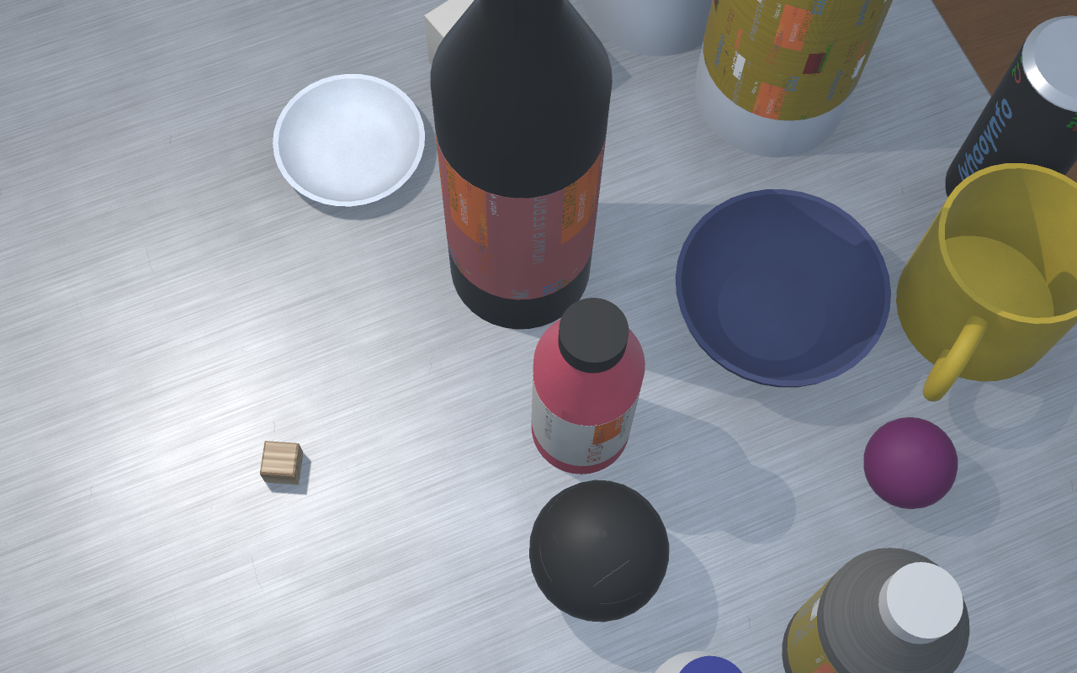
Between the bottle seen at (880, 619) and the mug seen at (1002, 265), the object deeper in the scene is the mug.
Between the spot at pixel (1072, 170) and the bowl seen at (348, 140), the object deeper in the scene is the spot at pixel (1072, 170).
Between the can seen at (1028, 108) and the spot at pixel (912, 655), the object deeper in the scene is the can seen at (1028, 108).
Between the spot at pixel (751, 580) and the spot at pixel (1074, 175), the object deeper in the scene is the spot at pixel (1074, 175).
